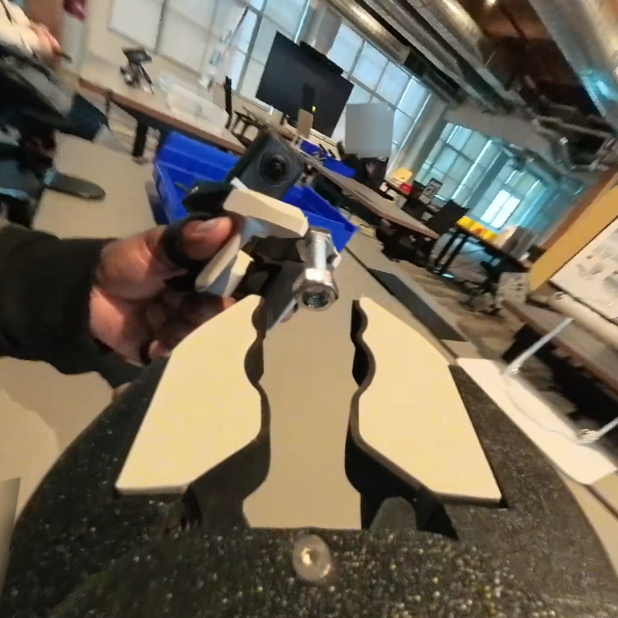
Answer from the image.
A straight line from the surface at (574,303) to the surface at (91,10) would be 23.2 feet long.
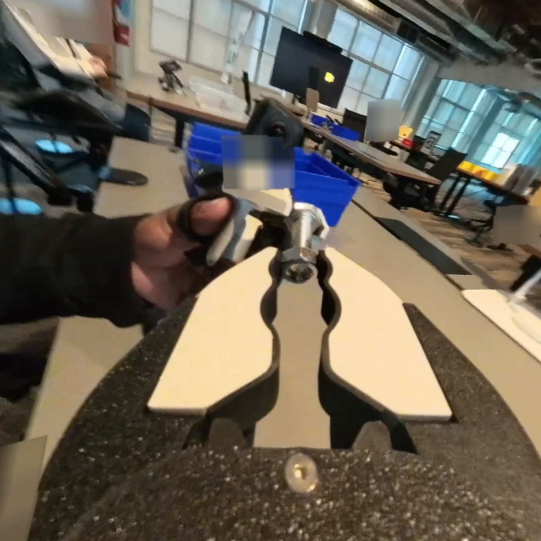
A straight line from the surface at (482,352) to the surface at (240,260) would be 1.2 feet long.
